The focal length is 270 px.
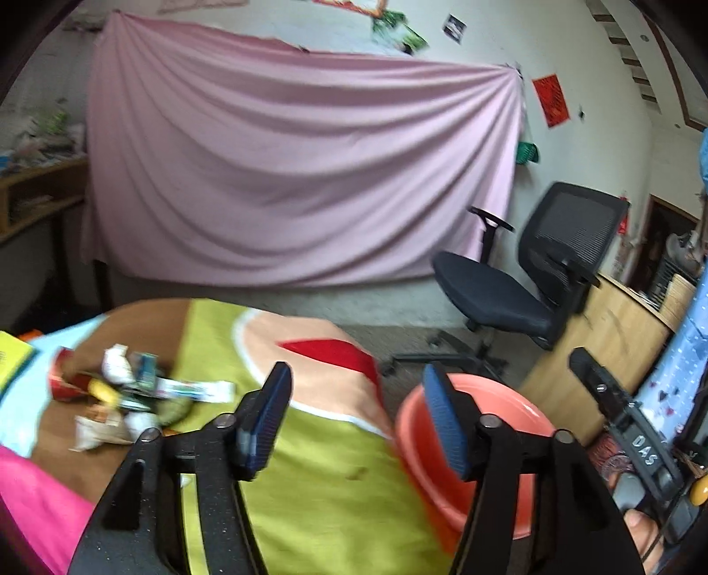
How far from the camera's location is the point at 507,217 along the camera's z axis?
4.267 feet

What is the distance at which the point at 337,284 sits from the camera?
1242 millimetres

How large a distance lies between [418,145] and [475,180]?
32.5 centimetres

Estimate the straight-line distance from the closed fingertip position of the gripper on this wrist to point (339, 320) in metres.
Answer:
1.23

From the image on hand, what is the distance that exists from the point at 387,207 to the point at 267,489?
105.4cm

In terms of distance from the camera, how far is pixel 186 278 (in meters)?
0.92

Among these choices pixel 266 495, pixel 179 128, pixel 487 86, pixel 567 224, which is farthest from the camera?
pixel 487 86

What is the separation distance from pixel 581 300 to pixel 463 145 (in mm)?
802

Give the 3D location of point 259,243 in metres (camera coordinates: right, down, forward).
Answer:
(-0.360, -0.205, 0.972)

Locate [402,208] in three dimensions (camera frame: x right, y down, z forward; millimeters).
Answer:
(193, -372, 1069)

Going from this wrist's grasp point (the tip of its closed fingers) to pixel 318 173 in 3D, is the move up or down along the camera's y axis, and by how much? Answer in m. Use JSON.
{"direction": "up", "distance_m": 0.494}

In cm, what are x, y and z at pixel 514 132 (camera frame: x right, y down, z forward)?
(79.0, -82.3, 98.5)

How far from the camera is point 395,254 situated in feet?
3.83

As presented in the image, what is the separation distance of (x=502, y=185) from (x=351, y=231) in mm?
792

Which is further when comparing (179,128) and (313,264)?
(313,264)

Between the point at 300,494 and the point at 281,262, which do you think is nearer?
the point at 300,494

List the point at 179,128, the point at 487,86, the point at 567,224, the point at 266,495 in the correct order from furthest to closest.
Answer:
the point at 487,86, the point at 567,224, the point at 179,128, the point at 266,495

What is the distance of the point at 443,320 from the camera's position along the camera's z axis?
61.20 inches

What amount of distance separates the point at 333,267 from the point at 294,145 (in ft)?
1.67

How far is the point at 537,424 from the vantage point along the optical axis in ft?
1.14

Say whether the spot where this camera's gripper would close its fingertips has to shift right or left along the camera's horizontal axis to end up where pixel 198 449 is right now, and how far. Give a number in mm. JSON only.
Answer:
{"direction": "left", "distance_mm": 43}

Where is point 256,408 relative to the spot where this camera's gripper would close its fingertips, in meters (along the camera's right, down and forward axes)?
(-0.032, 0.001, -0.052)

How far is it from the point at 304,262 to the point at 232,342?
79.7 centimetres

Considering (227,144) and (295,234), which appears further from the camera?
(295,234)

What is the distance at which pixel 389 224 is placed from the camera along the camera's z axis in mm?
1081

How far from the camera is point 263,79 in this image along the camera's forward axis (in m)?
0.68

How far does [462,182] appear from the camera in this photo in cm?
107.7
